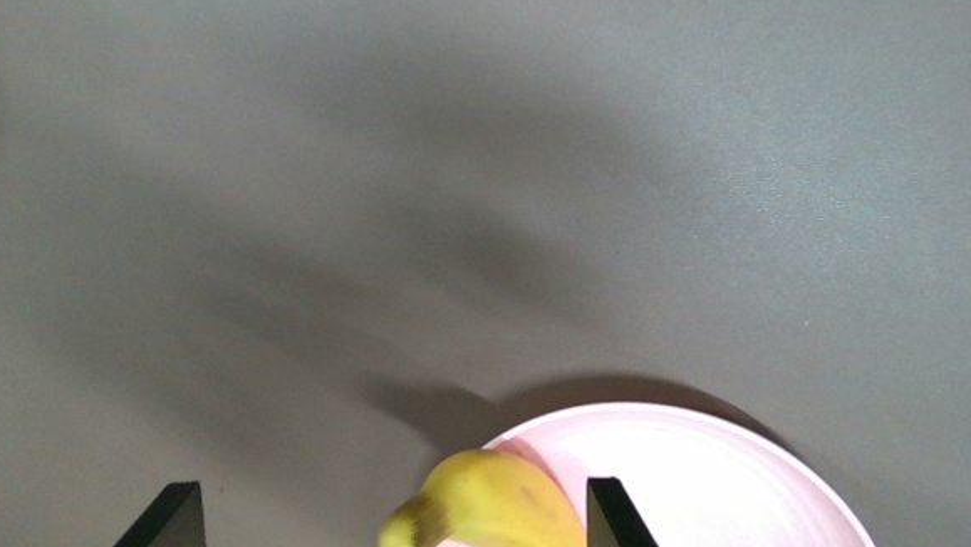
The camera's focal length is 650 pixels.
1. Does the pink plate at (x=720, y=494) lie left or right of the jaws?
Right
2. how far do I still have to push forward to be even with the pink plate
Roughly is fine. Say it as you would aloud.
Ten centimetres
3. In this wrist-cam shot, is the banana on the left or the right side of the fingers?
Right
4. Along the gripper's forward direction, how far do the fingertips have left to the banana? Roughly is fine. Say it as you would aloud.
Seven centimetres
